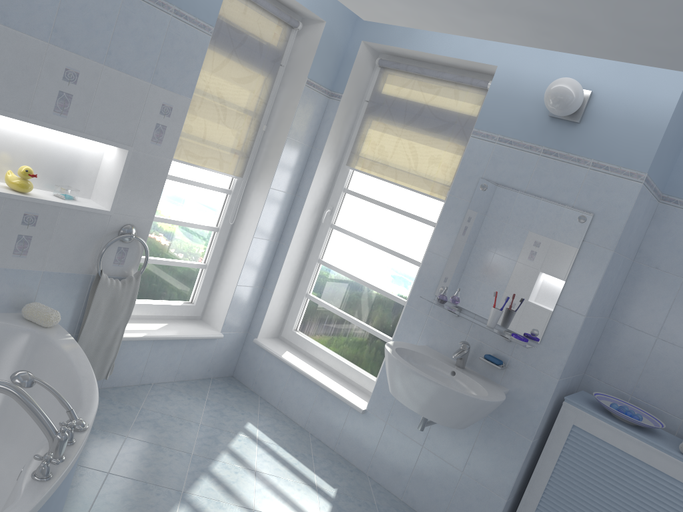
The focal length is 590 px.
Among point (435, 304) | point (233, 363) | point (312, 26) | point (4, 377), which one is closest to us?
point (4, 377)

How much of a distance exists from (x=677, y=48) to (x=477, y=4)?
2.48ft

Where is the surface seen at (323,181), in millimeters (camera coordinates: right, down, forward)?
(-118, -501, 3947)

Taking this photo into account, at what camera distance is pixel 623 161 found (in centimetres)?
278

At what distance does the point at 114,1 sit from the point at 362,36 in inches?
64.1

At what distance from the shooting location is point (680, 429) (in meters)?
2.97

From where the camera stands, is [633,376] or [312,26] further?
[312,26]

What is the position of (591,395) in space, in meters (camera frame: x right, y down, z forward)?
(1.34, 0.75, 3.16)

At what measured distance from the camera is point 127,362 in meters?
3.37

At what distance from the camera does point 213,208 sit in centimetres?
371

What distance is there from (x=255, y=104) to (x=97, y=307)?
1521 mm

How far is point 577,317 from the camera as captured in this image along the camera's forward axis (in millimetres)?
2828

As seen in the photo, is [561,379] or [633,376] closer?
[561,379]

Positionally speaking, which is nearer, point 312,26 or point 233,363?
point 312,26

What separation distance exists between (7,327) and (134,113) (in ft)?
3.75

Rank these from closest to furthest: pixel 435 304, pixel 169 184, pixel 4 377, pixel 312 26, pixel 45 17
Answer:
pixel 45 17, pixel 4 377, pixel 435 304, pixel 169 184, pixel 312 26

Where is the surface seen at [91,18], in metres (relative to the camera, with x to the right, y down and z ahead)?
(-1.08, -1.03, 2.55)

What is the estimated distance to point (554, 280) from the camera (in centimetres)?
290

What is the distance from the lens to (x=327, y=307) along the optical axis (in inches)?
155

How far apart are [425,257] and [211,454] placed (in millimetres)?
1555

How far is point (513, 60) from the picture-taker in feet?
10.3

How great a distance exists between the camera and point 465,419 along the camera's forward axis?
2.72 metres

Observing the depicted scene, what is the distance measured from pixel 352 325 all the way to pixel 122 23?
7.11ft
